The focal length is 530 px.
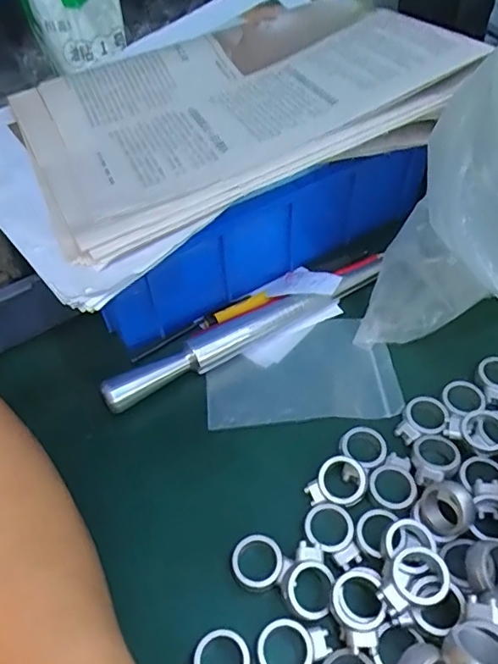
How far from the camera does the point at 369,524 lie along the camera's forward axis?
279 millimetres

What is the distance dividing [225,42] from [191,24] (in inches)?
2.61

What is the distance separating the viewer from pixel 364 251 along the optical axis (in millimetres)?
413

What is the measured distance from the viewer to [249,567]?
0.879 ft

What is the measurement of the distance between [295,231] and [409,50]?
5.29 inches

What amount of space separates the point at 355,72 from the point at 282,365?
196mm

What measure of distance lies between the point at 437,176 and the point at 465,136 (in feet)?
0.08

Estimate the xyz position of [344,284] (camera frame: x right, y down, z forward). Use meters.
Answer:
(0.069, -0.034, 0.384)

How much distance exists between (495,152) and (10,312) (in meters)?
0.30

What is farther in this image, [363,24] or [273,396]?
[363,24]

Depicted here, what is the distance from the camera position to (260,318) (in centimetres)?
35.8

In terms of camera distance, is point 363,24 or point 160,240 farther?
point 363,24

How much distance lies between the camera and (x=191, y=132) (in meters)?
0.34

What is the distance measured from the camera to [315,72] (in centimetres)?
34.8

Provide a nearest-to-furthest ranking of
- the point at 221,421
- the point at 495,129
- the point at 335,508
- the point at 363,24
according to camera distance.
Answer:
the point at 495,129 < the point at 335,508 < the point at 221,421 < the point at 363,24

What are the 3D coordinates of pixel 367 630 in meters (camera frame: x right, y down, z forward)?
(0.054, 0.134, 0.238)

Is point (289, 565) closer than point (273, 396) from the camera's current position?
Yes

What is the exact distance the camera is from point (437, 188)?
0.28 m

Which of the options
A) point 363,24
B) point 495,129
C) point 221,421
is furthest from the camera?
point 363,24

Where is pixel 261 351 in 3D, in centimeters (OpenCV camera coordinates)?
(0.8, 1.4, 36.0)

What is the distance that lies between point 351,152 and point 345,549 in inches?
8.80

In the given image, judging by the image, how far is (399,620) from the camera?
0.793ft

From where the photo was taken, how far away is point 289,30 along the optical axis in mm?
395
